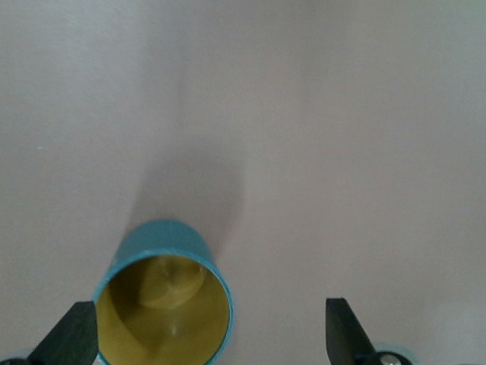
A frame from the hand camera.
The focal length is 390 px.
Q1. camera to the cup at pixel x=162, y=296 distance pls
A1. About 29.1 cm.

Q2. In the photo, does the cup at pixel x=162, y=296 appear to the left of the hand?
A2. yes

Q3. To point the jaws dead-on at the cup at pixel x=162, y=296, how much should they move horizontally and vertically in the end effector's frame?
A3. Left: 4.5 cm and down: 5.3 cm.

